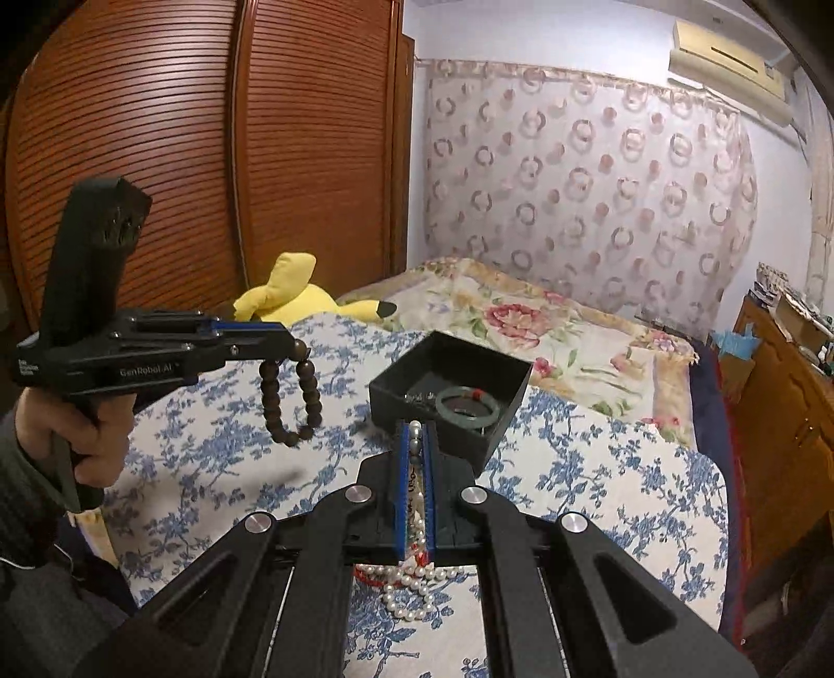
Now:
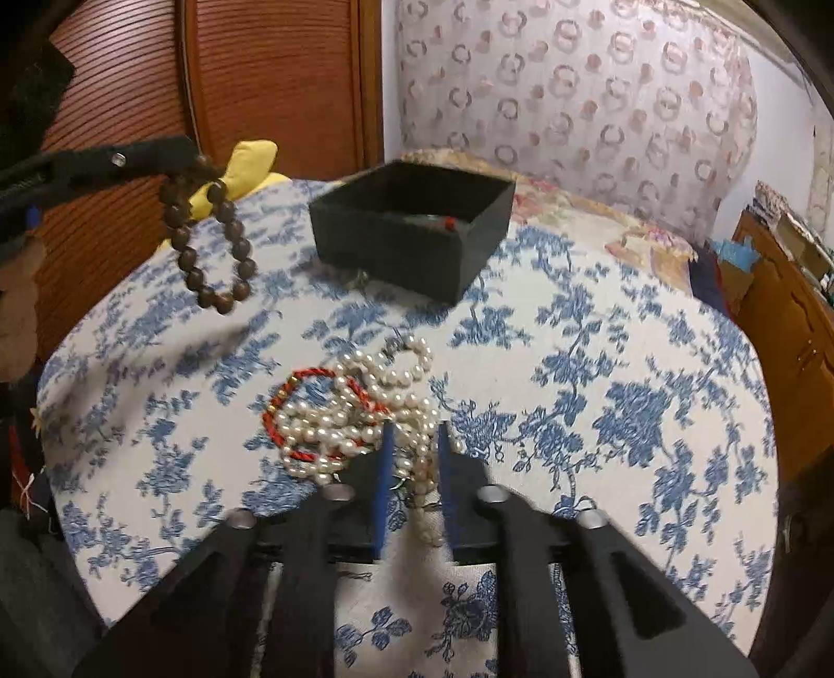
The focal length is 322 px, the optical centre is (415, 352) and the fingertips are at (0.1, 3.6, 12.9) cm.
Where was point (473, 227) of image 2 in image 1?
[498, 424]
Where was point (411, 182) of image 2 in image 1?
[448, 352]
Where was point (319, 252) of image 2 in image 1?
[373, 416]
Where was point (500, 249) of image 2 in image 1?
[515, 419]
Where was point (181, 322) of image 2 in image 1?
[253, 459]
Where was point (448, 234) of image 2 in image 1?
[479, 435]
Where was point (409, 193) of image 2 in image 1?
[445, 360]
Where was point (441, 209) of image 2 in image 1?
[472, 379]
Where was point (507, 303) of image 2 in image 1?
[517, 473]
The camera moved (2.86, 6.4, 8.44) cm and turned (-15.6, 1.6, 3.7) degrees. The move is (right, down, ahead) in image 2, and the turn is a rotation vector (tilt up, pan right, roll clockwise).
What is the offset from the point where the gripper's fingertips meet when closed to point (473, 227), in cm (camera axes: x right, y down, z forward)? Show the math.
Same point in image 1: (498, 424)
Lens distortion: too large to triangulate
Depth ≈ 18.8 cm
Right of the camera ≈ 3.6 cm
Down from the camera ≈ -7.7 cm
Offset = (right, down, depth) − fingertips = (3.6, -7.7, 18.8) − (0.1, 3.6, 12.9) = (3.5, -11.3, 5.9) cm
Is that point where the fingertips would close? no
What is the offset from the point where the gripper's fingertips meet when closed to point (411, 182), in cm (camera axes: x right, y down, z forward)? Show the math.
Same point in image 1: (448, 352)
Lens distortion: too large to triangulate
Depth ≈ 29.3 cm
Right of the camera ≈ -0.4 cm
Down from the camera ≈ -17.1 cm
Offset = (right, down, depth) − fingertips = (-0.4, -17.1, 29.3) − (0.1, 3.6, 12.9) = (-0.5, -20.7, 16.4) cm
Is that point where the fingertips would close? no
